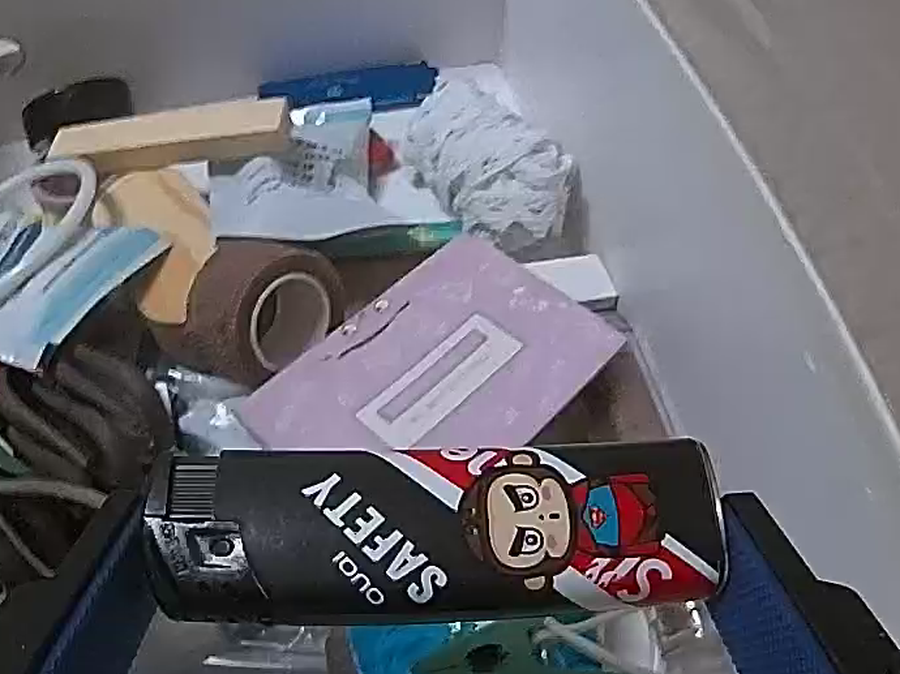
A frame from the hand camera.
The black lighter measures 0.9 inches across.
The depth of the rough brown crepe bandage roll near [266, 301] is 8.7 inches.
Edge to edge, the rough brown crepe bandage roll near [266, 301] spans 1.5 inches.
